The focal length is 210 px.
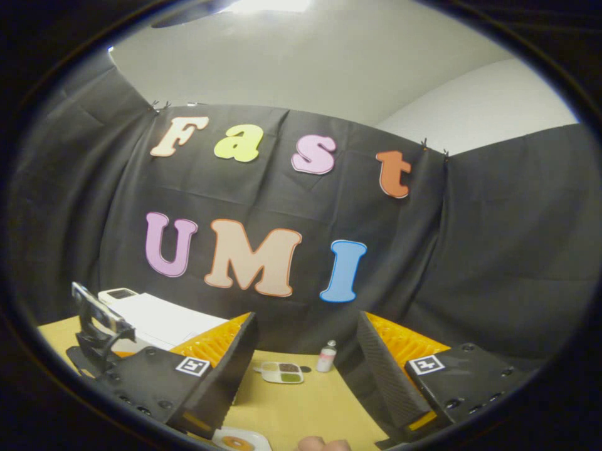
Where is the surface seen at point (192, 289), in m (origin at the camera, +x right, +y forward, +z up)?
(-0.480, 0.746, -0.313)

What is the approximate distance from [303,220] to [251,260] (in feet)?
0.94

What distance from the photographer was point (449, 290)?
65.4cm

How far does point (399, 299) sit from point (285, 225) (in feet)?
2.24

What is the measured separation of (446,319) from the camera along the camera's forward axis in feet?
1.95

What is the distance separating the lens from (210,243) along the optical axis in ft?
2.55

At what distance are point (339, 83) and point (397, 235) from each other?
1950mm

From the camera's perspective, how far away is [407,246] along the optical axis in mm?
841

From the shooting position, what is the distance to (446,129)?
106.7 centimetres

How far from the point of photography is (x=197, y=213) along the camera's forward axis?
2.566 ft

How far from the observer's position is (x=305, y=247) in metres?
0.83

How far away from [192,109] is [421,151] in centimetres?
135.7

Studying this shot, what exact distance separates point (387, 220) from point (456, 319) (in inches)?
24.25

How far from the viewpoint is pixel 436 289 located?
735 mm

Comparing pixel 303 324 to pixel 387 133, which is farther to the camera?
pixel 387 133

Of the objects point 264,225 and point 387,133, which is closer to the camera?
point 264,225

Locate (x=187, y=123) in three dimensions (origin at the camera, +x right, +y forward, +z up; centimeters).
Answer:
(-61.6, 81.3, 62.6)

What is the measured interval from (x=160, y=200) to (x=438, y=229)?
4.478ft

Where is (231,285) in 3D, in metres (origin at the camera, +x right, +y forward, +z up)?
(-0.294, 0.768, -0.281)

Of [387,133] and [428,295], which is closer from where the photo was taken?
[428,295]

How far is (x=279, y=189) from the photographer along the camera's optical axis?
84.5 centimetres
